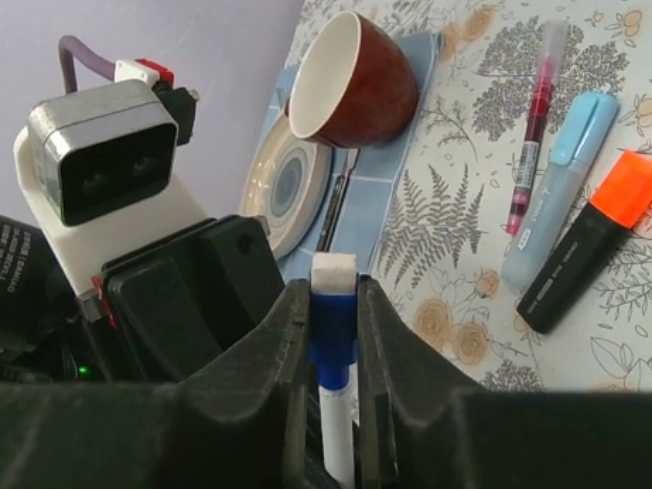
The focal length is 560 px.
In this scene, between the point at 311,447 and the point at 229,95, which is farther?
the point at 229,95

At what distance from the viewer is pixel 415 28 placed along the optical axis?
0.51m

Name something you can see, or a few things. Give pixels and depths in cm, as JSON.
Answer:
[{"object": "orange cap", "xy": [632, 185], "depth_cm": 26.5}, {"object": "slim pink-red pen", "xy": [532, 118], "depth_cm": 34.1}, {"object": "blue mat", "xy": [423, 50], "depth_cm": 47.3}, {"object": "black marker", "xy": [570, 259], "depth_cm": 28.7}, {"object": "blue cap", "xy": [334, 335], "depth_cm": 14.3}]

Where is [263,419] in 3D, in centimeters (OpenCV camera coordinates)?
(-0.7, 1.8, 6.0)

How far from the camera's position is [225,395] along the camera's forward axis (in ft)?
0.25

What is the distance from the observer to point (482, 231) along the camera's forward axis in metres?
0.37

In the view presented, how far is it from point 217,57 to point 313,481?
716 millimetres

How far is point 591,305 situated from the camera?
0.29 m

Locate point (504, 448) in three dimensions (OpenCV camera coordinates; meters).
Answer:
(0.011, 0.012, 0.033)

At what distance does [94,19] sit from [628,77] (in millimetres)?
654

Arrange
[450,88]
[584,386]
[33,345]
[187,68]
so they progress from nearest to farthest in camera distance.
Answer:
[33,345]
[584,386]
[450,88]
[187,68]

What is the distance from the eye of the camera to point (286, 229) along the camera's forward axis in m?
0.58

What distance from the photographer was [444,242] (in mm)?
397

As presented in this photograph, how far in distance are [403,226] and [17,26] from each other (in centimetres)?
55.7

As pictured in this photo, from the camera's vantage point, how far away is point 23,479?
33 millimetres

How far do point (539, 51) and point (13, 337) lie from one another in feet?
1.14

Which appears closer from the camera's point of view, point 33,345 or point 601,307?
point 33,345

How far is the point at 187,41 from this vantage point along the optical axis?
764 millimetres
